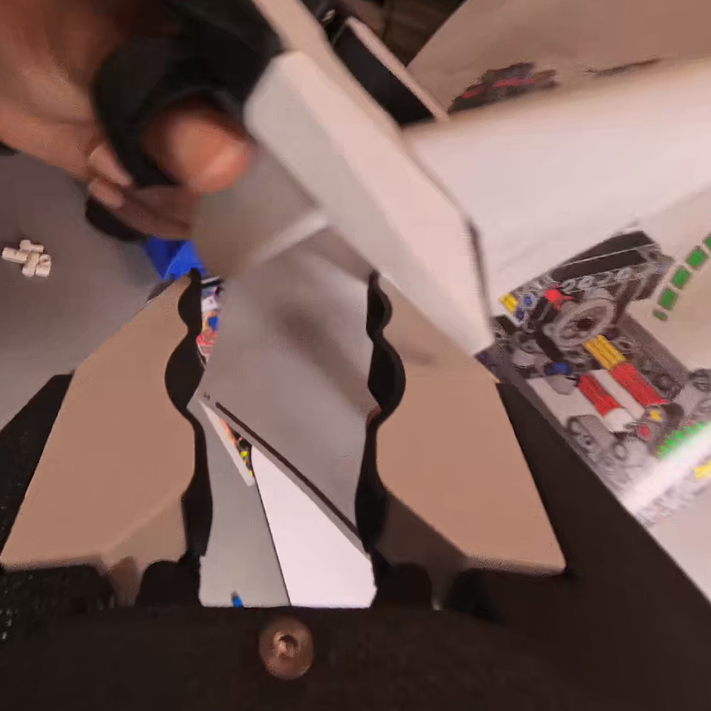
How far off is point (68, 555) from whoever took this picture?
around 5.9 cm
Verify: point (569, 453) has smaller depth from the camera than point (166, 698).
no
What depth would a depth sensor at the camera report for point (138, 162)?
around 10.4 cm
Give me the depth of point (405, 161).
around 8.5 cm
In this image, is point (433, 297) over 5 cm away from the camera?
yes
